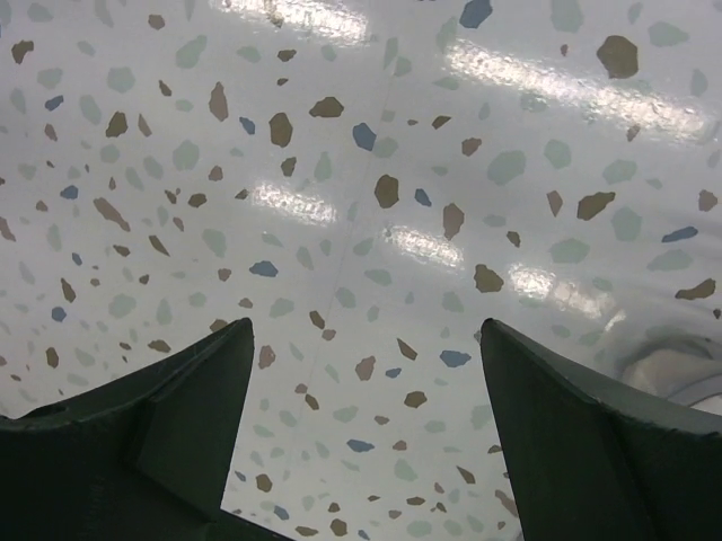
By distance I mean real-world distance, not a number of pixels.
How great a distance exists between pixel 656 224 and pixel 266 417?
11.15 inches

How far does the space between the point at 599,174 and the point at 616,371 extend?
0.118 metres

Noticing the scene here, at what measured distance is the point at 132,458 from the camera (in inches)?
2.92

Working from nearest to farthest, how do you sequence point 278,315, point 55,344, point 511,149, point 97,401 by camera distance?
1. point 97,401
2. point 511,149
3. point 278,315
4. point 55,344

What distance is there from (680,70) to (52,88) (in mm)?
355

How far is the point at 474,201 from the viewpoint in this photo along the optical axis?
0.246 m

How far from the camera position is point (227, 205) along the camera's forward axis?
280 mm

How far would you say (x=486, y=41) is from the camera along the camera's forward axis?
0.715 feet

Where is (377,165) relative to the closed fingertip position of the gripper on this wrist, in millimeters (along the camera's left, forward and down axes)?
(-6, 101, -81)

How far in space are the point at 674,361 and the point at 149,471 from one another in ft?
0.834

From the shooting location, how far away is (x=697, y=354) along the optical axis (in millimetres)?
241

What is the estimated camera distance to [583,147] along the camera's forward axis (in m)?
0.225

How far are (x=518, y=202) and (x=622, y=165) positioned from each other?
0.174 feet

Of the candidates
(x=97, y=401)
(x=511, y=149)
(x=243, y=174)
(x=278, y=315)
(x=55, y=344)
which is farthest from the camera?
(x=55, y=344)

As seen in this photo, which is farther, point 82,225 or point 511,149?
point 82,225

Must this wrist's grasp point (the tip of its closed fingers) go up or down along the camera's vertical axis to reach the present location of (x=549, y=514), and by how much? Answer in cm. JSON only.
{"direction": "down", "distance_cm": 3.3}

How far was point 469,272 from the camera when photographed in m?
0.261

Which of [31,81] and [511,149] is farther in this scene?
[31,81]

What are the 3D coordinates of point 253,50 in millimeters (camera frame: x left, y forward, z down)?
(65, 244, -126)

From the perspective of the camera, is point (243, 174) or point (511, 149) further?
point (243, 174)

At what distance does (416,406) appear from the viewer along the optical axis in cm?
30.1

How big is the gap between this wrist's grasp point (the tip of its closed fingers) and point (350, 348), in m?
0.151

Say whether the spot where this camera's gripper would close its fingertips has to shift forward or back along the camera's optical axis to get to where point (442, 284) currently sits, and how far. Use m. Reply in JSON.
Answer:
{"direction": "forward", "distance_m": 0.117}

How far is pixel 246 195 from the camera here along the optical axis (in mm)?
275

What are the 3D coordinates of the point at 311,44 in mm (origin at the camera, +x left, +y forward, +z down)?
(31, 236, -125)

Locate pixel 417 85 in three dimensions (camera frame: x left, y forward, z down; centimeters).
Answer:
(-2.5, 23.2, -10.1)

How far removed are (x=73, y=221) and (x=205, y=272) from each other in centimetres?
10.5
